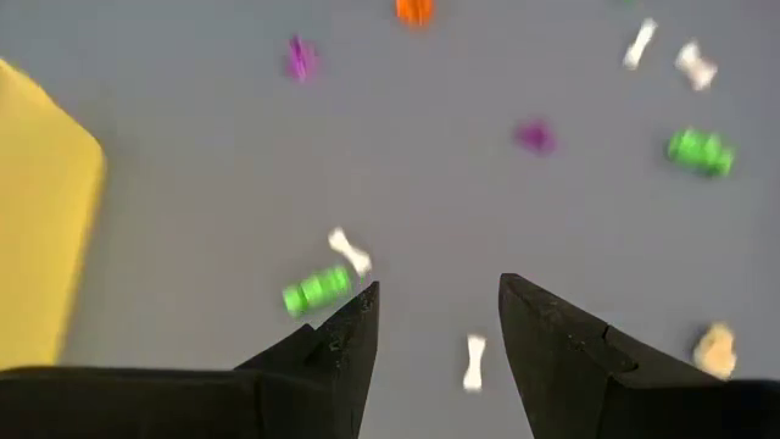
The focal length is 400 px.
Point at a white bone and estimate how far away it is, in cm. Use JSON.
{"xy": [474, 361], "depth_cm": 20.1}
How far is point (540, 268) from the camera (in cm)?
21.4
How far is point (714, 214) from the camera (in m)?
0.222
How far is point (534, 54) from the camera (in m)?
0.241
